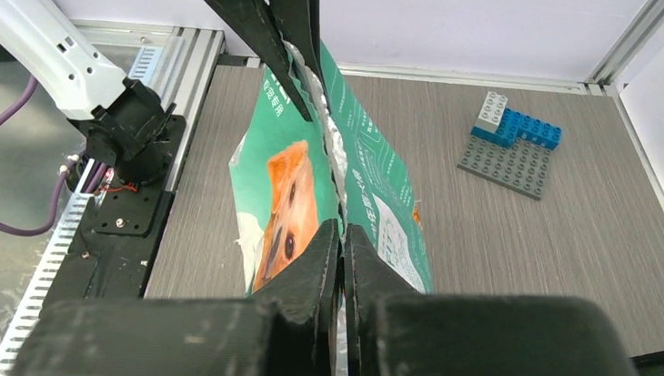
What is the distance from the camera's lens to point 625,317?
1.549 feet

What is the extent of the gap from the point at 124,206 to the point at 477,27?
627 mm

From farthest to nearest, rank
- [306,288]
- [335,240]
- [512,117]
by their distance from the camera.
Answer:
1. [512,117]
2. [335,240]
3. [306,288]

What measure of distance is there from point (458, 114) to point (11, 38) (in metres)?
0.572

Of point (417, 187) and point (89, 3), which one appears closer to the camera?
point (417, 187)

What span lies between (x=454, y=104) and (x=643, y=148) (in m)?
0.318

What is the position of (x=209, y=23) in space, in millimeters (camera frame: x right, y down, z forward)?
(-220, -297, 714)

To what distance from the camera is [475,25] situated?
67.2 cm

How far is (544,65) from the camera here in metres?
0.728

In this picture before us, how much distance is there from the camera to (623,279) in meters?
0.498

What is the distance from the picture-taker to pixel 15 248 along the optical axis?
19.44 inches

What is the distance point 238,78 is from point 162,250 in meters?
0.315

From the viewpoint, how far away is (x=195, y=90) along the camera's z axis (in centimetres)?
64.4

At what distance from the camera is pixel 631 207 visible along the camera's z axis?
1.828 ft

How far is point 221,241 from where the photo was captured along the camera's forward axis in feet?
1.676

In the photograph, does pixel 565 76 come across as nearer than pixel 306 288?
No

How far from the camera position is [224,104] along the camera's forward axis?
635 millimetres

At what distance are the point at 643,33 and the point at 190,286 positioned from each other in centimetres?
81.0

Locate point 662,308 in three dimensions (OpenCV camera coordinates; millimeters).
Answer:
(421, 153, 479)

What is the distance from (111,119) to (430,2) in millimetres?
512

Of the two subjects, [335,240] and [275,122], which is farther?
[275,122]

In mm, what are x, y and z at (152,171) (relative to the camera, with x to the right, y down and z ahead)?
(-237, -22, 528)

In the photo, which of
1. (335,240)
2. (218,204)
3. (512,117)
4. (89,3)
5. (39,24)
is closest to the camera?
(335,240)
